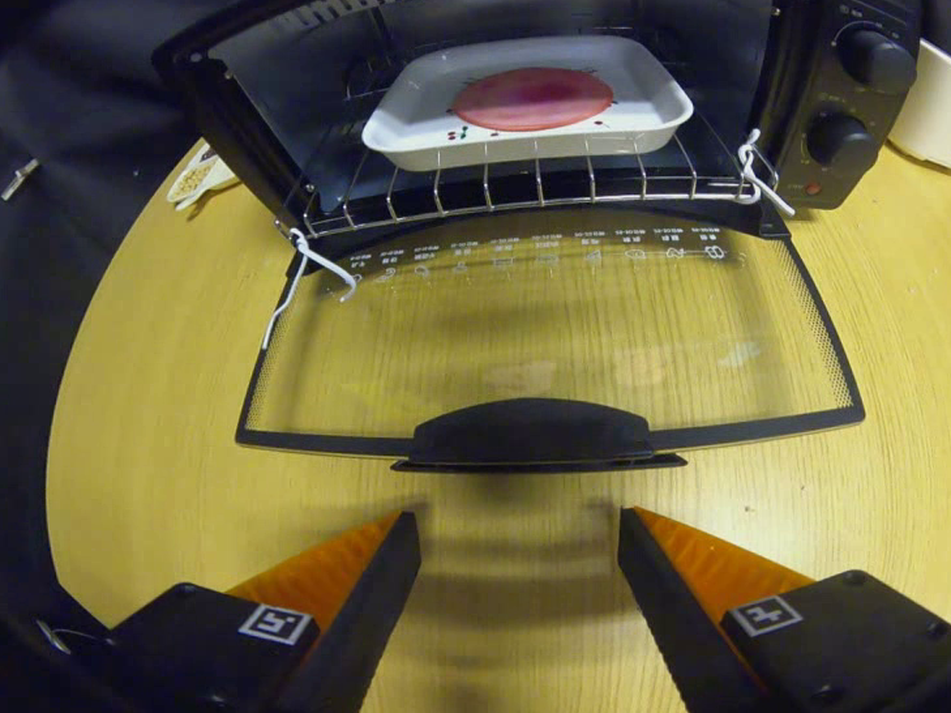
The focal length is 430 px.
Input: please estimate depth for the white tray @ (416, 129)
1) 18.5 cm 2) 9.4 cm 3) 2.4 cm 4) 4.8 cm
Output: 1)
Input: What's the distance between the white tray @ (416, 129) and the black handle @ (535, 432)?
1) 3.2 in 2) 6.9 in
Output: 2)
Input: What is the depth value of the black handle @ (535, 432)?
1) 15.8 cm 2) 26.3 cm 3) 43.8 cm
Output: 1)
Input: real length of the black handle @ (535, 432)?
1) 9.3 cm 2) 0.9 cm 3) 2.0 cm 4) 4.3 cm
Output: 1)
